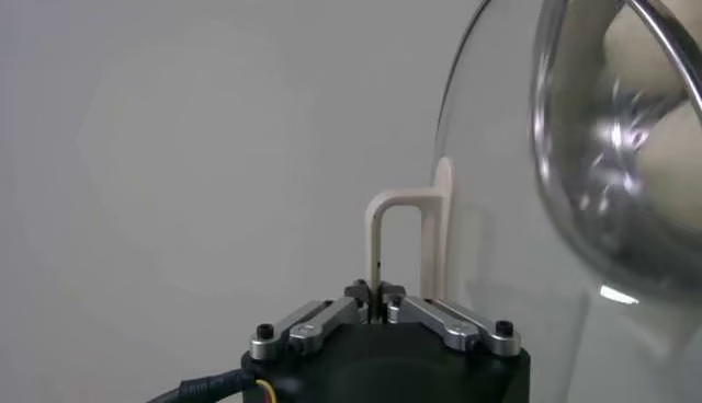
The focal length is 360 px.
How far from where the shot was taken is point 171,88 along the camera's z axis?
20.41 inches

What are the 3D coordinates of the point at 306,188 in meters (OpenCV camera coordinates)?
(-0.071, -0.024, 0.534)

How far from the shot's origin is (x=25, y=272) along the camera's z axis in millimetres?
601

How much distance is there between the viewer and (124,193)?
0.56 metres

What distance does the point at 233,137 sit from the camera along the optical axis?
1.728 feet

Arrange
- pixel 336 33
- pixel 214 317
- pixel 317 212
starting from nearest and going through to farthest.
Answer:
pixel 336 33
pixel 317 212
pixel 214 317

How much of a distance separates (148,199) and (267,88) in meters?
0.26

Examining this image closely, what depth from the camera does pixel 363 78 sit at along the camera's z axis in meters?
0.49

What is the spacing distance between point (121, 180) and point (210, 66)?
228 millimetres

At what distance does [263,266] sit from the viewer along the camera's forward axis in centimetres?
56.7

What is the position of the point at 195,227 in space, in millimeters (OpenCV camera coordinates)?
(-248, 35, 561)

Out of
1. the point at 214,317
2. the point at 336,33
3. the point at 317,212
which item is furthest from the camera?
the point at 214,317

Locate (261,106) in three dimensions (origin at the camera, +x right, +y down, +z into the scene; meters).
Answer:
(-0.133, -0.140, 0.514)

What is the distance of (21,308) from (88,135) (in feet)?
1.11

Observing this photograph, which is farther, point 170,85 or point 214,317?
point 214,317

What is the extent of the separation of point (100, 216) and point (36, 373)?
0.34 meters

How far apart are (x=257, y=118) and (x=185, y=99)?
109 millimetres

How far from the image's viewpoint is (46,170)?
1.839ft

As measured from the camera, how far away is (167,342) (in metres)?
0.61

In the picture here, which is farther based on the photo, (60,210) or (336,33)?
(60,210)

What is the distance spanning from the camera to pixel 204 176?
0.54 metres

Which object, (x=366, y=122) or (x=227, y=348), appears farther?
(x=227, y=348)

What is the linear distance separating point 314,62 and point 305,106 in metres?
0.06
